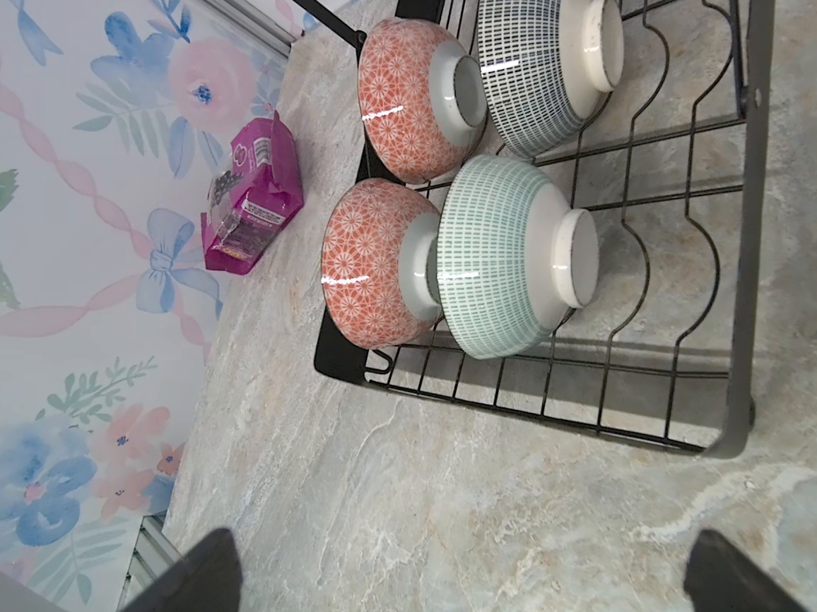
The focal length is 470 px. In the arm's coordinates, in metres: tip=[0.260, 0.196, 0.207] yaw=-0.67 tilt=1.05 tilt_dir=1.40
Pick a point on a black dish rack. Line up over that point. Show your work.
Black dish rack: pixel (613, 384)
Going straight down, the gripper lands at: (727, 529)
Error right in the image ≈ -0.047 m
Error up in the image ≈ 0.071 m
Image right, in the arm's axes = (cos(yaw), sin(yaw)) = (cos(-0.67), sin(-0.67)) = (0.784, -0.621)
Image up, in the arm's axes = (-sin(yaw), cos(yaw)) = (0.621, 0.784)
Move = error right * image right + error up * image up = -0.047 * (0.784, -0.621) + 0.071 * (0.621, 0.784) = (0.007, 0.085) m
Goal = tip + move = (0.260, 0.196) + (0.007, 0.085) = (0.267, 0.281) m
Length of the move = sqrt(0.007^2 + 0.085^2) = 0.085 m
Lined up before moving (within 0.02 m)? 0.085 >= 0.02, so no
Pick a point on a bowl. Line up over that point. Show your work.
Bowl: pixel (420, 84)
Going straight down, the gripper lands at: (727, 529)
Error right in the image ≈ -0.124 m
Error up in the image ≈ 0.263 m
Image right, in the arm's axes = (cos(yaw), sin(yaw)) = (cos(-0.67), sin(-0.67)) = (0.784, -0.621)
Image up, in the arm's axes = (-sin(yaw), cos(yaw)) = (0.621, 0.784)
Move = error right * image right + error up * image up = -0.124 * (0.784, -0.621) + 0.263 * (0.621, 0.784) = (0.066, 0.283) m
Goal = tip + move = (0.260, 0.196) + (0.066, 0.283) = (0.326, 0.479) m
Length of the move = sqrt(0.066^2 + 0.283^2) = 0.291 m
Lined up before moving (within 0.02 m)? 0.291 >= 0.02, so no
